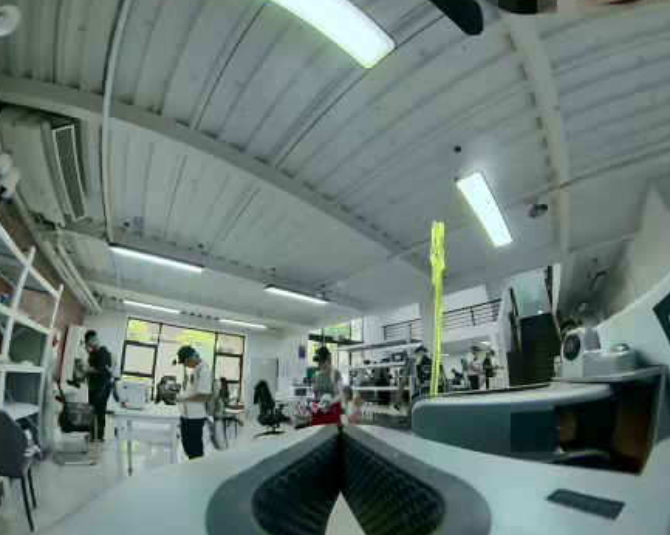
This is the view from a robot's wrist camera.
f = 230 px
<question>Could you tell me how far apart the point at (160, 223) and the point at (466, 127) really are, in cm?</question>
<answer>351.3</answer>
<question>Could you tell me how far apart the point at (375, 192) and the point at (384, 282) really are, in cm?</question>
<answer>235.1</answer>
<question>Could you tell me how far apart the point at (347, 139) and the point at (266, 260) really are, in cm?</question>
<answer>236.8</answer>
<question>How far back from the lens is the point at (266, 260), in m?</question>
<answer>3.715</answer>
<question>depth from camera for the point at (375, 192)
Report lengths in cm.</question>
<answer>245.8</answer>
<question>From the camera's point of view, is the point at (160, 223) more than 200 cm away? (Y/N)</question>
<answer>Y.</answer>
